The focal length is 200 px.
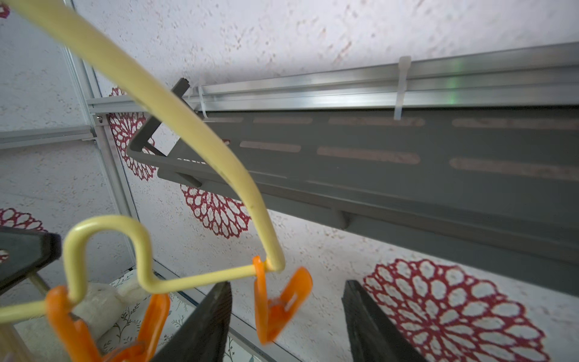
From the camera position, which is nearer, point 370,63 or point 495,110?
point 495,110

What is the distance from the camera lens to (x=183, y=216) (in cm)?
46.6

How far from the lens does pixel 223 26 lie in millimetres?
260

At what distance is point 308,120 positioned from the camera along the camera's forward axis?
197 millimetres

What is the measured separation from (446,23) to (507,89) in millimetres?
66

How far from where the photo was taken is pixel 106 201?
0.574 meters

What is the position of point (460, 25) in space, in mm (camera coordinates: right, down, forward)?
(129, -106, 150)

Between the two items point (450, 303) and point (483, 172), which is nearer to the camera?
point (483, 172)

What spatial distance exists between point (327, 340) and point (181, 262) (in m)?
0.408

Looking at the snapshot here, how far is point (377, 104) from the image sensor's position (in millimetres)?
165

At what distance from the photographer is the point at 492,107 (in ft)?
0.440

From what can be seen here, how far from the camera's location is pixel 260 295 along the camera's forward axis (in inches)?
4.35

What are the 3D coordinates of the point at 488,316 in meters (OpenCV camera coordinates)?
(0.201, 0.130, 0.201)

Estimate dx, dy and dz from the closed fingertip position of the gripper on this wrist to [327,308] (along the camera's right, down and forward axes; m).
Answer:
(0.063, 0.140, 0.220)

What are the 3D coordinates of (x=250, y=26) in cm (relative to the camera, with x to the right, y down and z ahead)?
(-4.4, -16.7, 24.0)

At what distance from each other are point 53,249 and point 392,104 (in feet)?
0.853

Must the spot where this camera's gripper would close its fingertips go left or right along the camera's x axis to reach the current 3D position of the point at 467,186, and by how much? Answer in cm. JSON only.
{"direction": "right", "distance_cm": 10.1}

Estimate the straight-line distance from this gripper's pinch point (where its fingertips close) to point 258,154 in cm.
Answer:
12.8

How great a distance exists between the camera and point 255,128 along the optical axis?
0.729ft

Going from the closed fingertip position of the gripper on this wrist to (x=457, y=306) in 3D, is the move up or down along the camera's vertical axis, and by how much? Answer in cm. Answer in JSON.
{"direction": "down", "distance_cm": 7.7}

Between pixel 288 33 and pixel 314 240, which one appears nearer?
pixel 288 33

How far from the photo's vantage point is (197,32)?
0.934 feet

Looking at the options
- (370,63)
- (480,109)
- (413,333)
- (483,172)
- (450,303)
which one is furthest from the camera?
(413,333)

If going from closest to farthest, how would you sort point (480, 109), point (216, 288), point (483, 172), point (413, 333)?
point (216, 288), point (483, 172), point (480, 109), point (413, 333)

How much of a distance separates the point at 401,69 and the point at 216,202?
1.130 ft

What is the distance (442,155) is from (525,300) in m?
0.171

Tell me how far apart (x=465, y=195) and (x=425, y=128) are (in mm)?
53
